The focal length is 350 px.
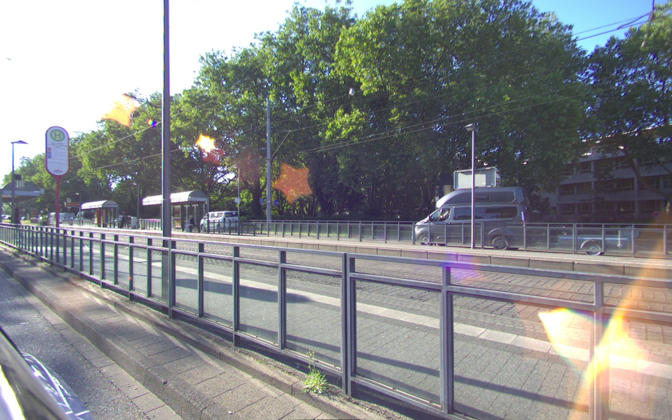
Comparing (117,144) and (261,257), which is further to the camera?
(117,144)

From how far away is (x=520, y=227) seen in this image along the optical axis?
1217 centimetres

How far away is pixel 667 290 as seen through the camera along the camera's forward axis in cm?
723

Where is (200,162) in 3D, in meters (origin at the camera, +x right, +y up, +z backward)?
(-17.06, 5.86, -45.82)

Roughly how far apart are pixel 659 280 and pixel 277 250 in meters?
12.7

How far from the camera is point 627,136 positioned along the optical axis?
3354 centimetres

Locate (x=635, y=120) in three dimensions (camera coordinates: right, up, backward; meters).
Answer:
(30.68, 8.70, -35.22)

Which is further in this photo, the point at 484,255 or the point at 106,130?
the point at 106,130

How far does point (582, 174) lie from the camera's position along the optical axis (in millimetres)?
53611

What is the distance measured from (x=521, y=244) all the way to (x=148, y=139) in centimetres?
4500

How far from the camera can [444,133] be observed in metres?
26.2

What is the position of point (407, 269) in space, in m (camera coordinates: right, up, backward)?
(2.18, -1.67, -9.89)

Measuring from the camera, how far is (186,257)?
43.8 ft

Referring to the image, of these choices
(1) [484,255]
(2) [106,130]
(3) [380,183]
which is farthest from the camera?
(2) [106,130]

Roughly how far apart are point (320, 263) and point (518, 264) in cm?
584

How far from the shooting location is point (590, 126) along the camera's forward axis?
25.1 m

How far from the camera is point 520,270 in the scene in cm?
953

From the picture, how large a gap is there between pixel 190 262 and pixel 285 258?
126 inches

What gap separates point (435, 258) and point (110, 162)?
59.9 meters

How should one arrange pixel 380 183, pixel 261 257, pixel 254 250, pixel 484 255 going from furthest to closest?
pixel 380 183
pixel 254 250
pixel 261 257
pixel 484 255

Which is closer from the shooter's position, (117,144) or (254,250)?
(254,250)

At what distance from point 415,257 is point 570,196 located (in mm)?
56091

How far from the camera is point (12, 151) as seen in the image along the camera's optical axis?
15.1m
